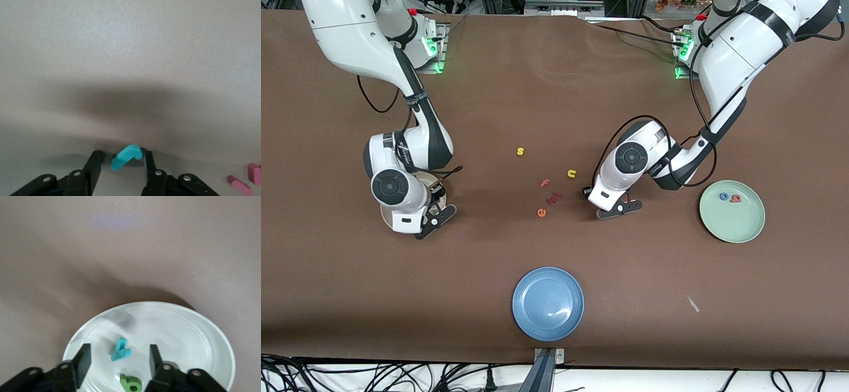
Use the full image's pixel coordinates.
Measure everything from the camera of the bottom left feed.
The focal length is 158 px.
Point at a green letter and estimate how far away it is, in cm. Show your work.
Pixel: (131, 383)
Edge pixels: (120, 383), (141, 383)
Apparent size = 141 − 120 = 21 px
True size ≈ 2.8 cm
Distance = focal length × true size / apparent size = 158 × 2.8 / 21 = 21.1 cm
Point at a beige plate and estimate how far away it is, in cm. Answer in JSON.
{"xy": [204, 326], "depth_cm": 16.8}
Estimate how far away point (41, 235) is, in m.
0.15
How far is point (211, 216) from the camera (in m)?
0.15
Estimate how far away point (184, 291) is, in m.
0.17
